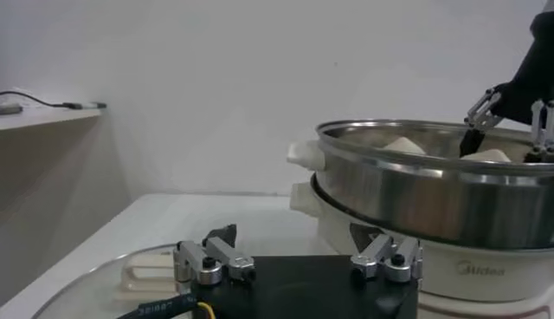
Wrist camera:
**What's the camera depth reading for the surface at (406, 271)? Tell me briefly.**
It's roughly 5.9 inches from the lens.

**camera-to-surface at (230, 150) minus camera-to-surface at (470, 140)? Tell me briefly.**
About 12.6 inches.

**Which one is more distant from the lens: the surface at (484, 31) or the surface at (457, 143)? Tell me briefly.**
The surface at (484, 31), by depth.

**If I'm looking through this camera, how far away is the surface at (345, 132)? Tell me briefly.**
Maybe 17.7 inches.

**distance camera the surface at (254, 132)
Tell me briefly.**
Maybe 27.9 inches.

